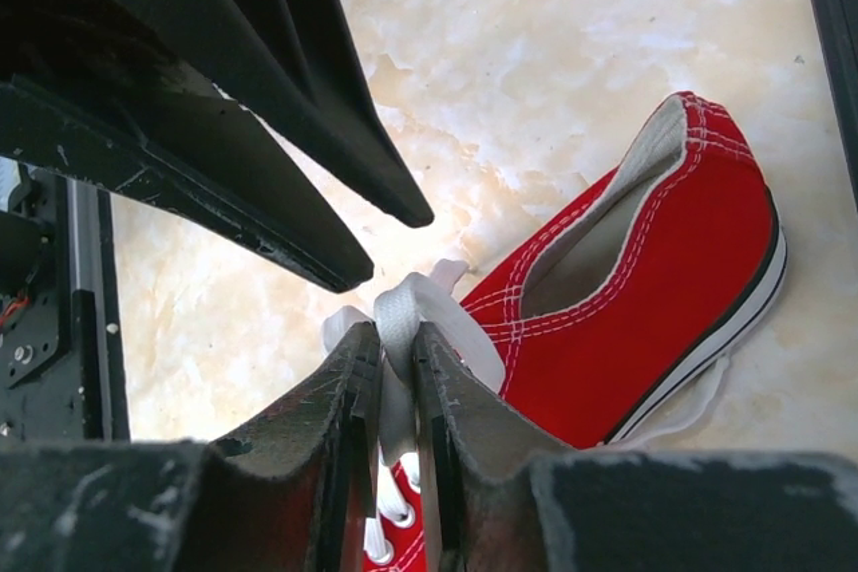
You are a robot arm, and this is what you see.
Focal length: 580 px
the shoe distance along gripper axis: 1.9 centimetres.
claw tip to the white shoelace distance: 1.6 centimetres.
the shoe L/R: Right.
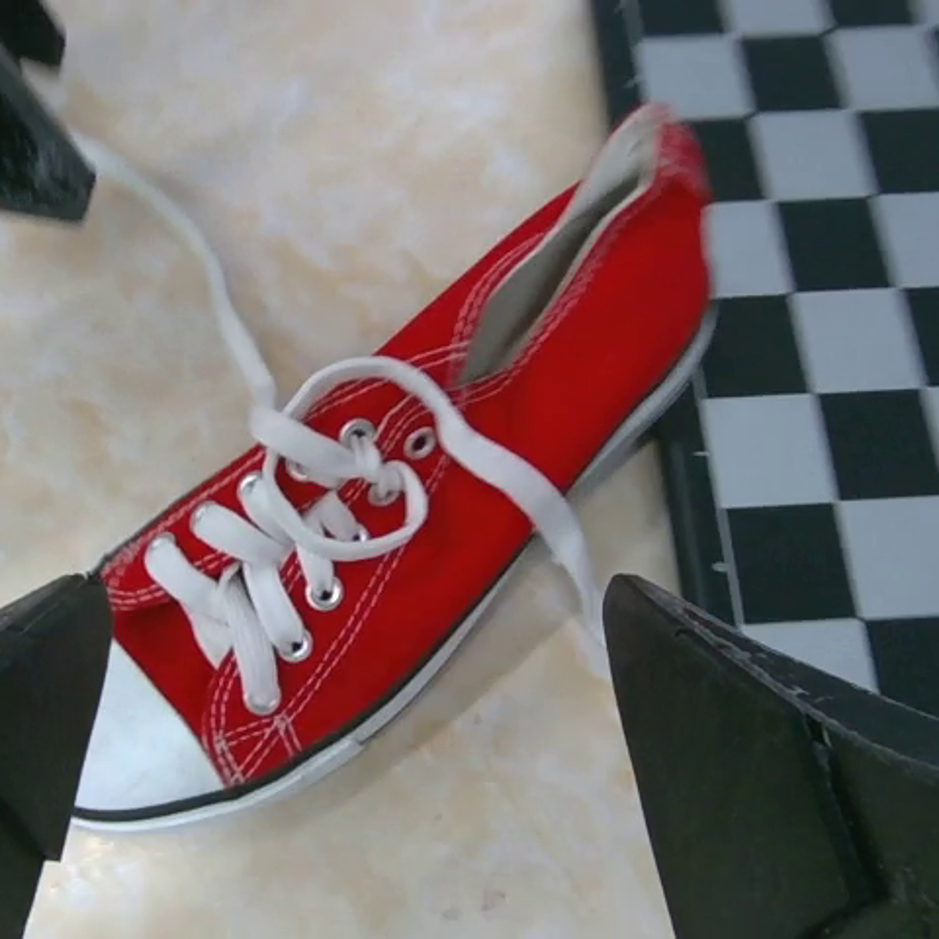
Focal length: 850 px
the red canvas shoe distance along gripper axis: 4.2 centimetres.
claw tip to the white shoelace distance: 8.2 centimetres.
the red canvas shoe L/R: Left.
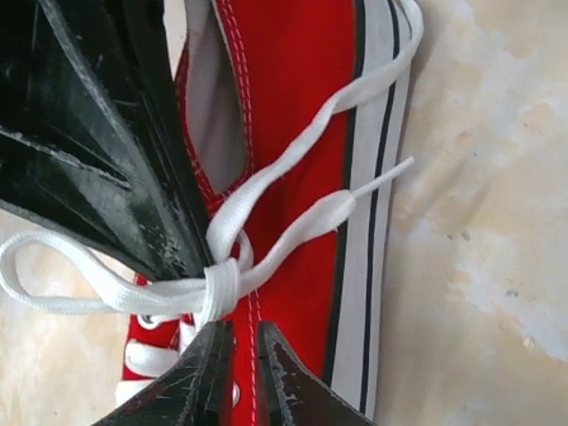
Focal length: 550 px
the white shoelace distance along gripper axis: 0.8 centimetres.
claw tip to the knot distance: 1.7 centimetres.
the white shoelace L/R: Left.
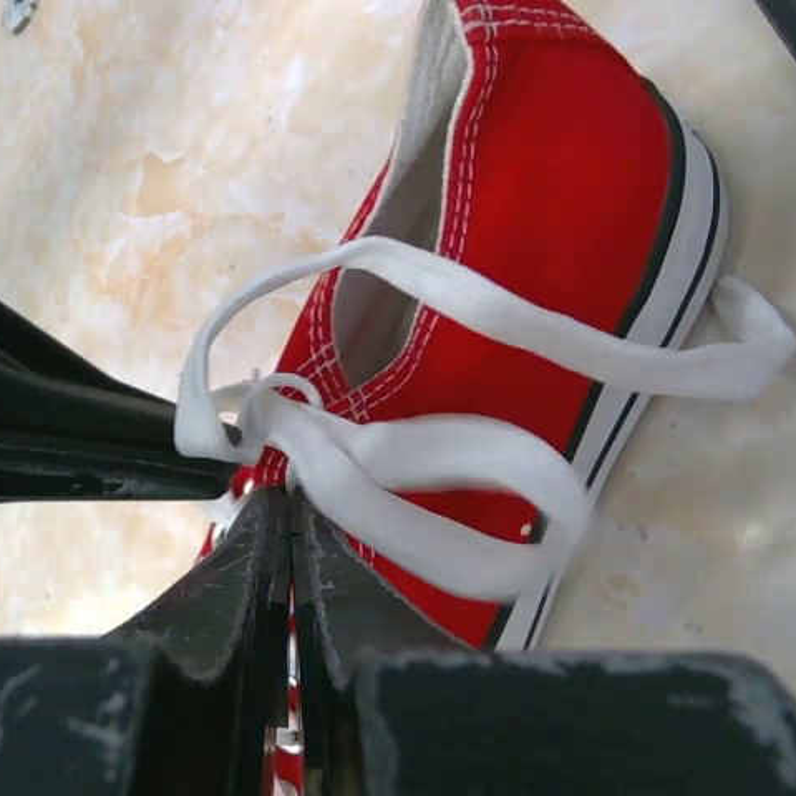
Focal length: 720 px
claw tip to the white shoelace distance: 3.8 centimetres.
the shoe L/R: Right.
